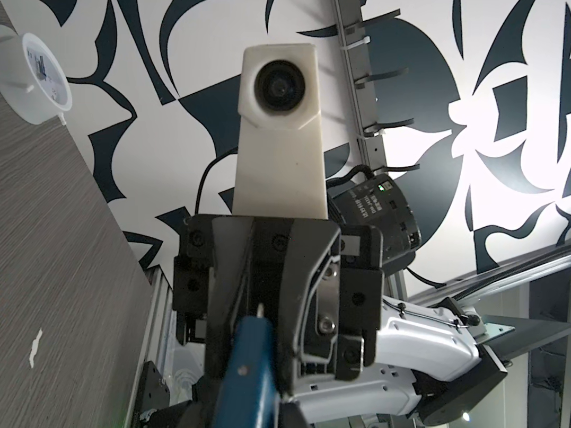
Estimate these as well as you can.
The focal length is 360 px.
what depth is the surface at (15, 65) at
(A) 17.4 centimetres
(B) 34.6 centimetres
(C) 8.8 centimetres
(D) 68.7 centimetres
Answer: B
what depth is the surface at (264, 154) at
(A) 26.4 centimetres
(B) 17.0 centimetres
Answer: B
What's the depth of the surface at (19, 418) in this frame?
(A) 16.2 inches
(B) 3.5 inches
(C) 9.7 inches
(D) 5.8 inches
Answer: C
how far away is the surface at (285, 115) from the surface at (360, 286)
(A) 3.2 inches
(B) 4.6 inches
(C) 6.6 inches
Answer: A
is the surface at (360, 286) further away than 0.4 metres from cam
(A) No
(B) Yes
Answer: A
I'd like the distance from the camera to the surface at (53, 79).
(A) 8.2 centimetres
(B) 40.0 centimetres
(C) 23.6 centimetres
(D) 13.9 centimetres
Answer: B
